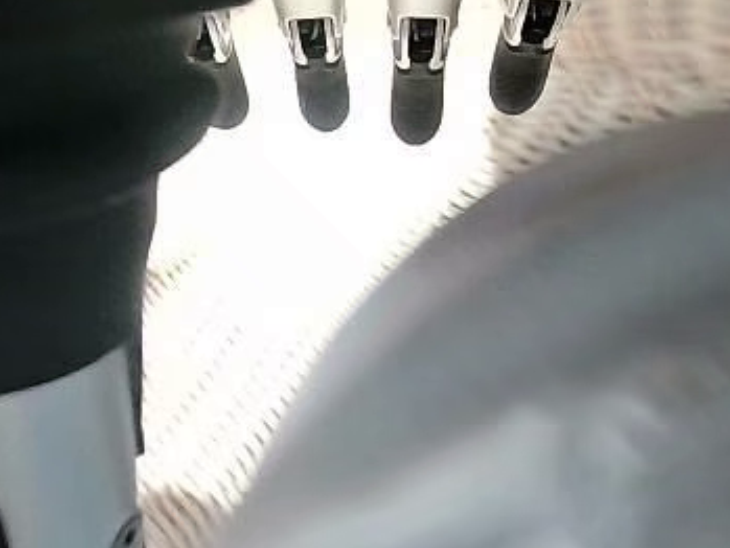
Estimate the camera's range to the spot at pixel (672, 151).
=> roughly 0.171 m
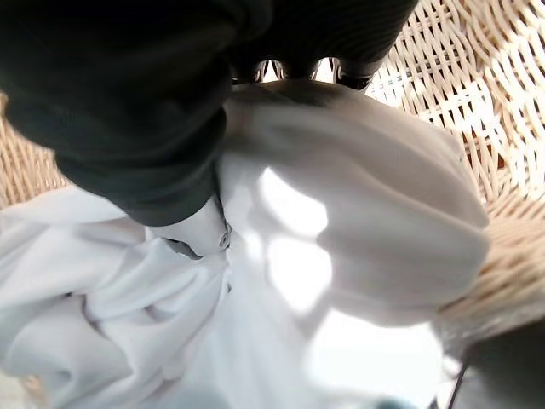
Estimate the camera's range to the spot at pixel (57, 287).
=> roughly 0.110 m
